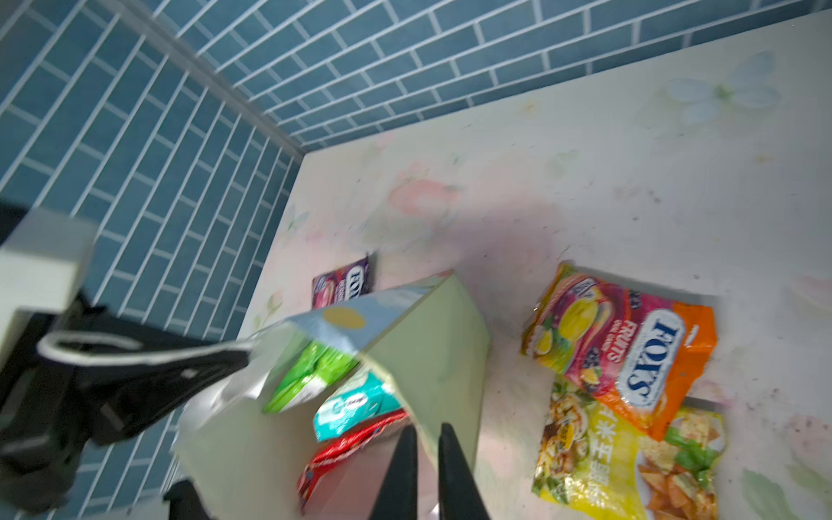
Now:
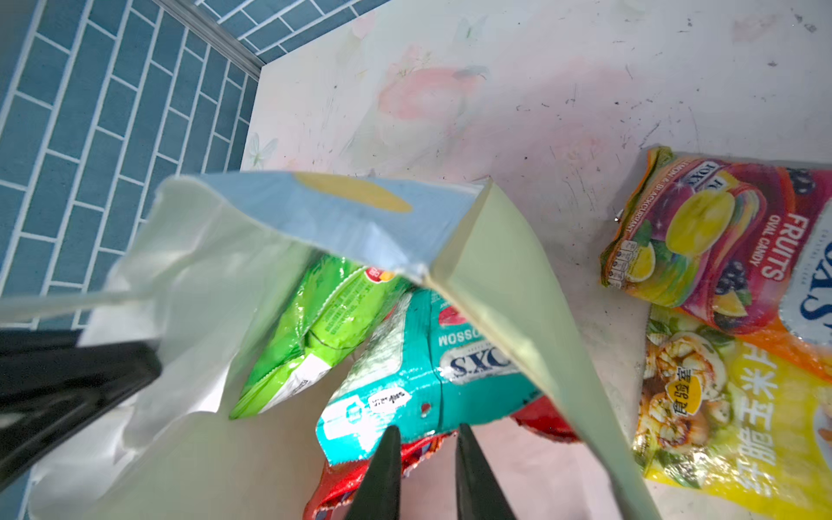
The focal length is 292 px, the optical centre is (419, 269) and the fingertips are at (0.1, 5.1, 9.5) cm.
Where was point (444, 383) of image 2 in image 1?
[384, 393]
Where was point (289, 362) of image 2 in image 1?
[303, 378]
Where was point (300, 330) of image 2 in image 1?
[312, 359]
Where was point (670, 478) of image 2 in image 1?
[552, 497]
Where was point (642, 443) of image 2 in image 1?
[541, 472]
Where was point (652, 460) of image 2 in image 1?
[544, 484]
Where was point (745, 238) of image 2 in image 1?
[601, 332]
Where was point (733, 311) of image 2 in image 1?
[592, 380]
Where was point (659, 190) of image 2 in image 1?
[559, 293]
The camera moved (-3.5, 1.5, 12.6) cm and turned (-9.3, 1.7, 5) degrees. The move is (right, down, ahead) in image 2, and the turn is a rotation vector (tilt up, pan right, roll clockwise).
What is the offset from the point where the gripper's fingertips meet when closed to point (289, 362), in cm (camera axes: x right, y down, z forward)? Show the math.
In image 1: (303, 378)
Lens distortion: small, but non-square pixels can throw off triangulation
Depth by eye: about 15.3 cm
Right of the camera: about -6.8 cm
Down from the camera: about 4.5 cm
Offset = (right, down, depth) - fingertips = (-6.8, 4.5, 15.3) - (0.1, 5.1, 9.5) = (-6.9, -0.6, 5.8) cm
Would closing now pinch that exact spot? no
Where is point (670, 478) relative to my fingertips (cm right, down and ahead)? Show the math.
In image 1: (552, 497)
Lens distortion: small
Corrected for the turn = (552, 497) rotated by (9.3, -1.7, -5) degrees = (544, 416)
Parallax in x = 544 - 670 = -126 px
Pixels from centre = 544 - 419 = 125 px
Depth = (focal length * move right - pixels from centre * move ahead) / parallax = (292 * (-3.5) - 125 * 12.6) / (-126) = (-1022 - 1575) / (-126) = -2597 / (-126) = 20.6 cm
Right of the camera: about 17.7 cm
Down from the camera: about 13.8 cm
Offset = (right, down, depth) - fingertips = (17.7, 13.8, 20.6) - (0.1, 5.1, 9.5) = (17.6, 8.7, 11.1) cm
Would closing now pinch that exact spot? no
